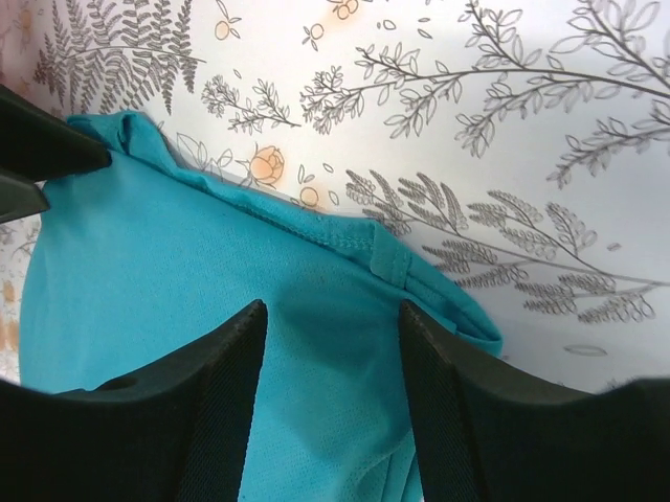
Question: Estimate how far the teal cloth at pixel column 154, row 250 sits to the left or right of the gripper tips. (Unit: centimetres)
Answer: 8.7 centimetres to the left

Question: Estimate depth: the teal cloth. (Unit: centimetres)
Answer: 19.9 centimetres

